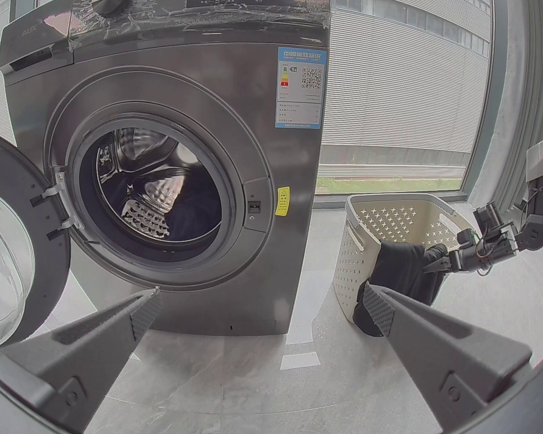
If I'm looking through this camera, how far away is pixel x=365, y=236? (in millimetres) -> Around 520 millimetres
So how far is pixel x=321, y=263 from pixel x=365, y=236? (in millimetres) -> Around 404 millimetres
Which has the larger distance to the camera, pixel x=366, y=330 or pixel x=223, y=266? -> Pixel x=366, y=330
I'd like the distance from the camera to pixel x=314, y=323. (in millimetres) -> Around 673 millimetres
How far away from the viewer does pixel x=372, y=79 sit? (in millimetres) -> Around 933 millimetres
Distance of pixel x=62, y=232 from the lens? (in millimetres) -> Around 321 millimetres
From where this photo was taken, how far away is pixel x=321, y=263? (in millimetres) -> Around 896 millimetres
